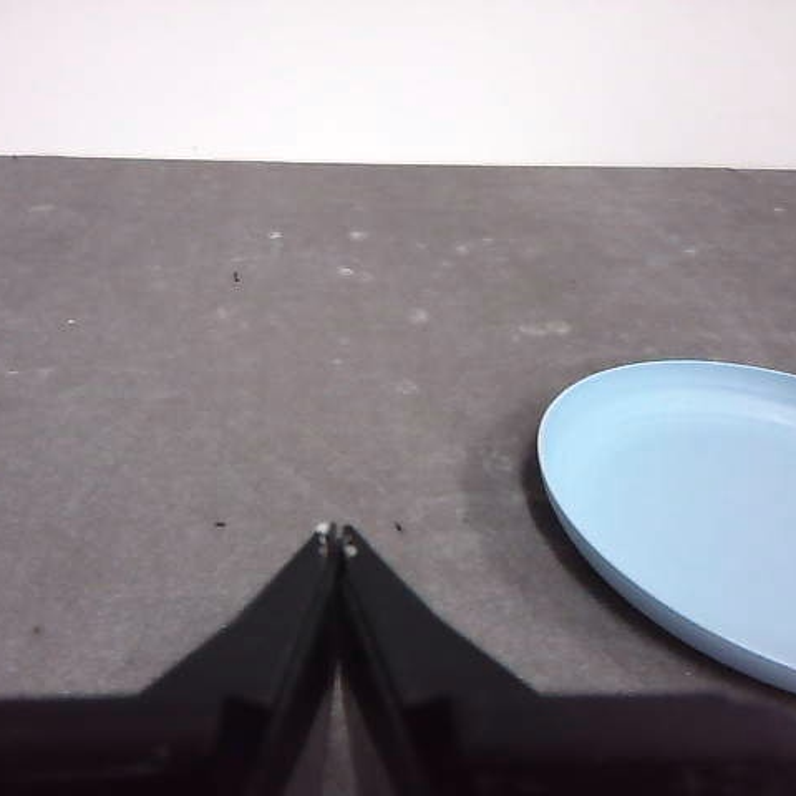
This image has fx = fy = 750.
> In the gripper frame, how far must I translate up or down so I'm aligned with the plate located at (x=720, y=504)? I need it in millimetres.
87 millimetres down.
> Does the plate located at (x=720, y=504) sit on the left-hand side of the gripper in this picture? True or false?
False.
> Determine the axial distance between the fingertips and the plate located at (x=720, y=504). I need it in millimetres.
About 186 millimetres.
